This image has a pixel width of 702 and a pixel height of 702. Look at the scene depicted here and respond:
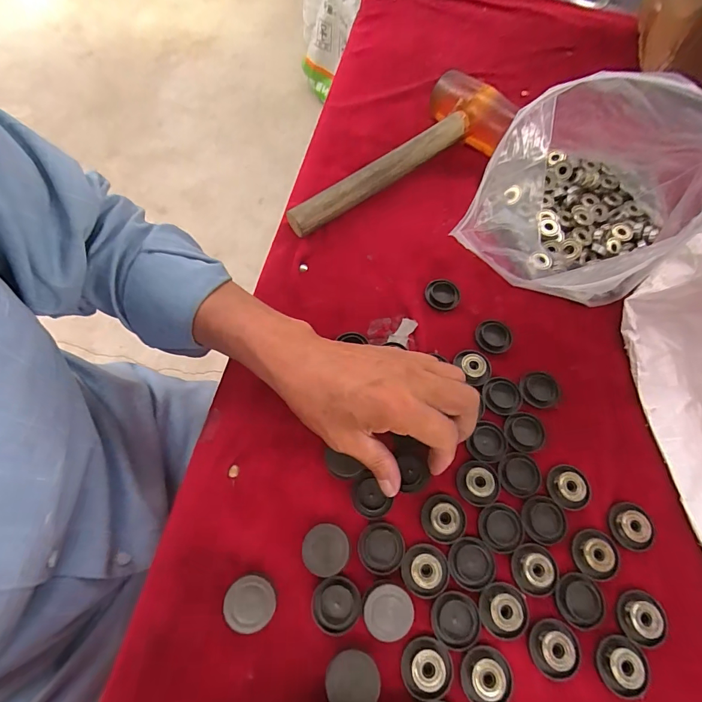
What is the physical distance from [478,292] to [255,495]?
0.882 ft

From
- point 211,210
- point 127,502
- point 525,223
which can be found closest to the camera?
point 127,502

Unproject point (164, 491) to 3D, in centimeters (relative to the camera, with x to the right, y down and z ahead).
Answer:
(-18.5, 13.9, 39.9)

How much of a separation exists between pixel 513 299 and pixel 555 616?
0.255 meters

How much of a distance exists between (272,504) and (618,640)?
253 millimetres

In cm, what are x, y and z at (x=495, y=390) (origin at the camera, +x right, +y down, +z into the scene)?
(12.4, 3.4, 34.4)

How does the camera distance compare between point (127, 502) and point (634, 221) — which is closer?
point (127, 502)

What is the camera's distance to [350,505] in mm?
301

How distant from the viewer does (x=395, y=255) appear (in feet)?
1.330

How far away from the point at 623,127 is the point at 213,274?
1.181ft

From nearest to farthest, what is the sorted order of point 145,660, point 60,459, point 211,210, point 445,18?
point 145,660, point 60,459, point 445,18, point 211,210

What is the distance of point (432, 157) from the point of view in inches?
17.13

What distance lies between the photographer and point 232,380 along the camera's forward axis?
12.99 inches

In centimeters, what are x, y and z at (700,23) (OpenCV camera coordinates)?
(37.9, -35.6, 43.7)

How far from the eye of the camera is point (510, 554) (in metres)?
0.290

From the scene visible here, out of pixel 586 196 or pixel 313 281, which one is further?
pixel 586 196

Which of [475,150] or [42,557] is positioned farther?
[475,150]

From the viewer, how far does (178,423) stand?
1.483ft

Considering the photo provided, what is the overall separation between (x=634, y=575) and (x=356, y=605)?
0.664 ft

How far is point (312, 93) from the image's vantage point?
5.186 feet

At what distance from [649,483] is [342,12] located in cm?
159.8

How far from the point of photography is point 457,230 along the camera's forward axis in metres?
0.353

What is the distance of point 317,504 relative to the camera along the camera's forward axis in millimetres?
300
